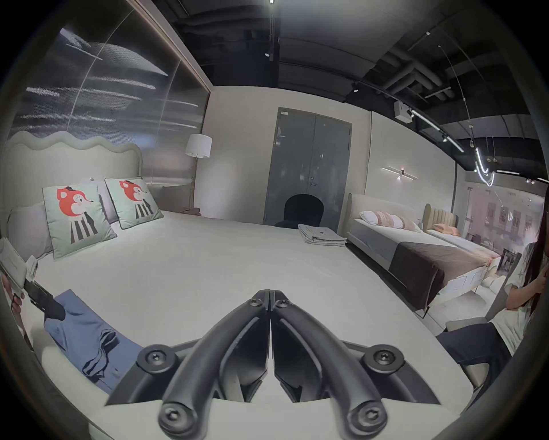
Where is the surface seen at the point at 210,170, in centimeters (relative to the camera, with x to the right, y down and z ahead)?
(-118.2, -93.0, 274.0)

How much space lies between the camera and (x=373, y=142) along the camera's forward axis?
2.638 meters

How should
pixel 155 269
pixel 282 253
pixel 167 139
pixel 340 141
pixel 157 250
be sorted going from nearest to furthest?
pixel 155 269, pixel 157 250, pixel 282 253, pixel 167 139, pixel 340 141

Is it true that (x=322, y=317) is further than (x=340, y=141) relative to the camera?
No

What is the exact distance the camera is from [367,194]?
9.398 ft

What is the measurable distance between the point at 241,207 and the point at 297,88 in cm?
251.4

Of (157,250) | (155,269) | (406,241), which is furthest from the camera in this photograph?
(406,241)

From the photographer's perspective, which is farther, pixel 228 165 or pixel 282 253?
pixel 228 165

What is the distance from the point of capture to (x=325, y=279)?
2.019 ft

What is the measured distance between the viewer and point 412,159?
2673 millimetres

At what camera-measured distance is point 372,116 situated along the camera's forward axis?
250.4 centimetres

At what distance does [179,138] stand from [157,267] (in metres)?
2.297

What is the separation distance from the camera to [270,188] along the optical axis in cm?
285.8

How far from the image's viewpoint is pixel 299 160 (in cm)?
275.4

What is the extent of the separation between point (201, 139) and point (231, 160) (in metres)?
0.852

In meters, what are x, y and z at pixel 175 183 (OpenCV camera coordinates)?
(-1.507, -0.571, 2.132)

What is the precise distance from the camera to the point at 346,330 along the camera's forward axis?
35.1cm

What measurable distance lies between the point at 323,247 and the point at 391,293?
52.0 cm

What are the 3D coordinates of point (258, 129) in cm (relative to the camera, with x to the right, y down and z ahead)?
(-27.9, -163.5, 261.1)

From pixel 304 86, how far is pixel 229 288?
333.9cm

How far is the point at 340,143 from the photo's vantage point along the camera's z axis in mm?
2676

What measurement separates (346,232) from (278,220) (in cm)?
129.7

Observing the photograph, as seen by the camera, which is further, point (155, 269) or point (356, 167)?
point (356, 167)
